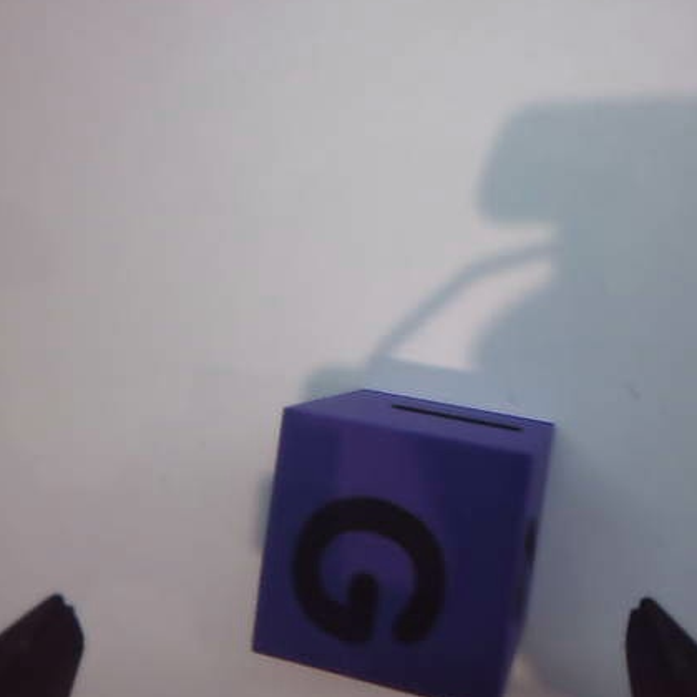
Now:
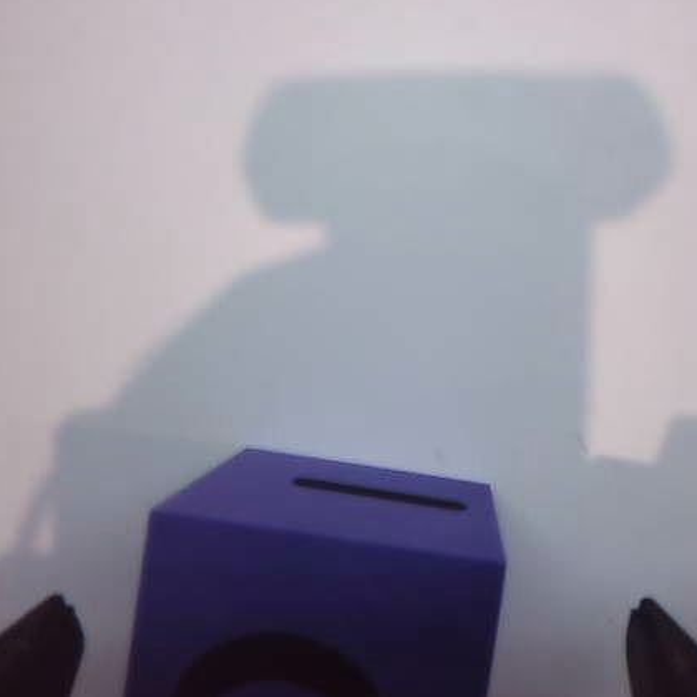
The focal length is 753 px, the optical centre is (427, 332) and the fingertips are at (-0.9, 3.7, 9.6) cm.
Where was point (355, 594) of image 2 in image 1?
[422, 473]
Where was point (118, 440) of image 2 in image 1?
[268, 381]
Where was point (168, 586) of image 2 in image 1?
[295, 460]
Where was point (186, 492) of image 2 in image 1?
[311, 402]
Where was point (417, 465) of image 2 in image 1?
[496, 408]
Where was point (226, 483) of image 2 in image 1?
[340, 401]
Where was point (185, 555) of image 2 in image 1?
[306, 441]
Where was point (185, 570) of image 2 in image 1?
[306, 451]
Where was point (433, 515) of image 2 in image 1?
[493, 431]
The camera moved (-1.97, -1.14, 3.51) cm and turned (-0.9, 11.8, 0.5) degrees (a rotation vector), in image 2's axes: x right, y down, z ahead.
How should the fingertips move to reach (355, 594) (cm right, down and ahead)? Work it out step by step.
Same point in image 1: (422, 473)
Lens distortion: small
With the camera's turn undone = (422, 473) rotated by (0.9, -11.8, -0.5) degrees = (266, 465)
Disparity in y = 465 - 594 = -129 px
Pixels from centre = 465 - 332 = 133 px
Depth = (focal length * move down - pixels from centre * move ahead) / disparity = (753 * (-1.14) - 133 * 3.51) / (-129) = (-858.42 - 466.83) / (-129) = -1325.25 / (-129) = 10.3 cm
Right of the camera = (x - centre x) * depth / focal length = (355 - 427) * 10.3 / 753 = -1.0 cm
Down from the camera = (y - centre y) * depth / focal length = (594 - 332) * 10.3 / 753 = 3.6 cm
Offset = (right, down, depth) - fingertips = (-1.0, 3.6, 10.3) - (-0.9, 3.7, 9.6) = (-0.1, -0.1, 0.7) cm
Is that point where the fingertips would close? maybe
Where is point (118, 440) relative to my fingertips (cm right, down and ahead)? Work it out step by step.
Same point in image 1: (268, 381)
Lens distortion: small
With the camera's turn undone = (268, 381) rotated by (0.9, -11.8, -0.5) degrees = (97, 374)
Disparity in y = 374 - 440 = -66 px
Pixels from centre = 374 - 332 = 42 px
Depth = (focal length * move down - pixels from centre * move ahead) / disparity = (753 * (-1.14) - 42 * 3.51) / (-66) = (-858.42 - 147.42) / (-66) = -1005.84 / (-66) = 15.2 cm
Right of the camera = (x - centre x) * depth / focal length = (118 - 427) * 15.2 / 753 = -6.2 cm
Down from the camera = (y - centre y) * depth / focal length = (440 - 332) * 15.2 / 753 = 2.2 cm
Offset = (right, down, depth) - fingertips = (-6.2, 2.2, 15.2) - (-0.9, 3.7, 9.6) = (-5.3, -1.5, 5.6) cm
Is that point where the fingertips would close? no
